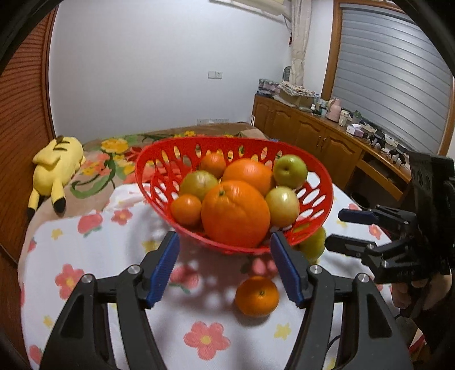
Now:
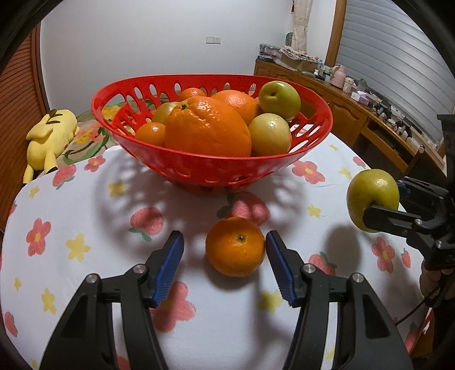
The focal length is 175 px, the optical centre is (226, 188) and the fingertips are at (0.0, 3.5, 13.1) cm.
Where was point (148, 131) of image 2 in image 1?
[184, 205]
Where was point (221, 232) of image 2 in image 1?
[247, 290]
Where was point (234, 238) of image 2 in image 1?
[257, 294]
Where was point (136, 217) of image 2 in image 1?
[174, 274]
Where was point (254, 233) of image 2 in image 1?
[270, 288]
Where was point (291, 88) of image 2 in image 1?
[300, 162]
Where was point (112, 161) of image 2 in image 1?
[140, 217]
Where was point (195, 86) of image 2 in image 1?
[213, 149]
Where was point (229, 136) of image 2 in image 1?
[256, 218]
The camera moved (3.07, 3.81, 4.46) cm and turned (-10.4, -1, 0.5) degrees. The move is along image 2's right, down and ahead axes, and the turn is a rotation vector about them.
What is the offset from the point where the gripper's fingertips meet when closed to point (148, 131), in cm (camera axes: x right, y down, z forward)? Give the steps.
Match in image 1: (184, 205)
Lens distortion: too large to triangulate
Depth: about 14.9 cm
Right of the camera: about -7.4 cm
Down from the camera: about -5.5 cm
Offset = (right, down, depth) - fingertips = (-7.4, -5.5, 14.9) - (0.0, 3.5, 13.1) = (-7.4, -9.0, 1.8) cm
Between the fingers? no
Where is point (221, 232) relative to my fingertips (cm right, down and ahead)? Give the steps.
Match in image 1: (247, 290)
Lens distortion: too large to triangulate
Depth: about 11.7 cm
Right of the camera = (x - centre x) * depth / focal length = (221 - 226) * 11.7 / 175 = -0.3 cm
Down from the camera = (y - centre y) * depth / focal length = (232 - 188) * 11.7 / 175 = 2.9 cm
Offset = (right, down, depth) - fingertips = (-0.3, 2.9, 11.7) - (0.0, 3.5, 13.1) = (-0.3, -0.6, -1.4) cm
Between the fingers? yes
